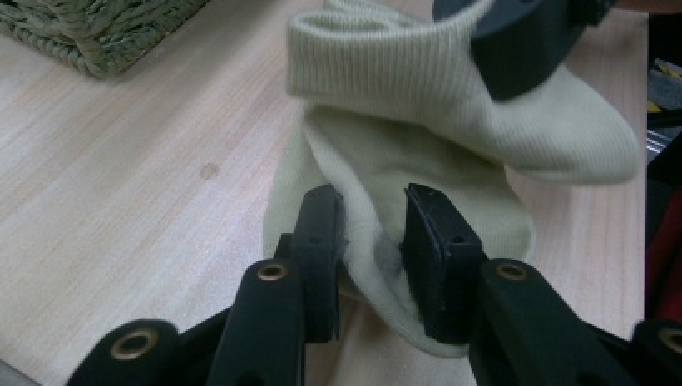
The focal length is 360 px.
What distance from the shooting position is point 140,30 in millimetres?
131

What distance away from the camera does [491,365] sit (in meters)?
0.07

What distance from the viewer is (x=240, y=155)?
0.12 meters

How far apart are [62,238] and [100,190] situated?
0.02 meters

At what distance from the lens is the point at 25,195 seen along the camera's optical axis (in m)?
0.11

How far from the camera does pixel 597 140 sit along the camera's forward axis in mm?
78

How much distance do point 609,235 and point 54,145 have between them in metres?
0.20

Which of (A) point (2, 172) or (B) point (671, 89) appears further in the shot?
(B) point (671, 89)

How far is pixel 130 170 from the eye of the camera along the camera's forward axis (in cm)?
11.5

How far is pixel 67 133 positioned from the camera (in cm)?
11.7

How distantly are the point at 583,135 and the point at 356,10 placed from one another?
0.06 metres

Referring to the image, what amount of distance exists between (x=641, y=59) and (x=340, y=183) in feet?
0.65

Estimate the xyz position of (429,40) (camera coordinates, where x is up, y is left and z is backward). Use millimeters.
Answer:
(30, -18, -72)

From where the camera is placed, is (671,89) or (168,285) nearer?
(168,285)

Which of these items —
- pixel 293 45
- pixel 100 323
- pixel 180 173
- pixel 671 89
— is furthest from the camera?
pixel 671 89

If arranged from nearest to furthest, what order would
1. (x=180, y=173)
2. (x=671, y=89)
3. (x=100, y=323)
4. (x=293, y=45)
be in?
1. (x=293, y=45)
2. (x=100, y=323)
3. (x=180, y=173)
4. (x=671, y=89)

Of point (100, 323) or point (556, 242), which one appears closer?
point (100, 323)

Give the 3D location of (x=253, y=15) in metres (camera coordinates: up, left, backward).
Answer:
(0.078, 0.039, -0.158)

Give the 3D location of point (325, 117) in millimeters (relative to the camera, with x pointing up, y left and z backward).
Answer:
(19, 4, -92)

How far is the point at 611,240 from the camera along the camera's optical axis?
0.13m

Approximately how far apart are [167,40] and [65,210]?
0.08m

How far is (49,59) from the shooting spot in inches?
5.11

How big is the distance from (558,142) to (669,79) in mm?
1643
